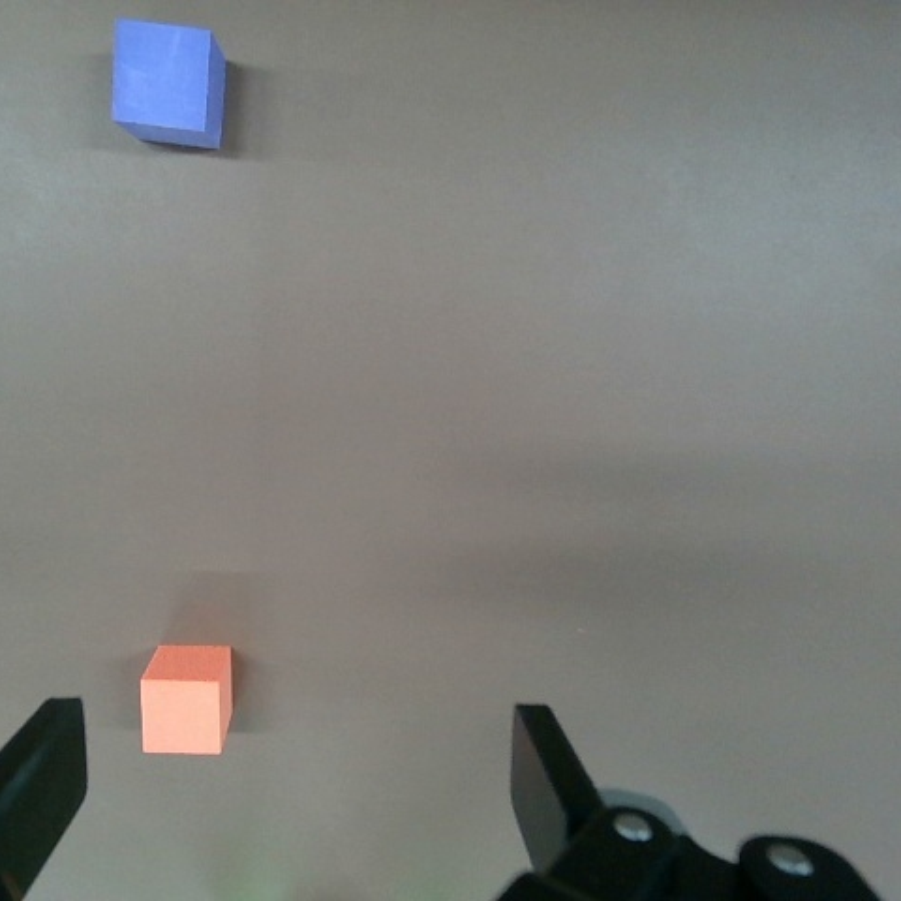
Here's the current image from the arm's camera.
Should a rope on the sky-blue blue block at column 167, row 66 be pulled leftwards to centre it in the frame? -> No.
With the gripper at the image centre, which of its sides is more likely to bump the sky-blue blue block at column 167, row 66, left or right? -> Left.
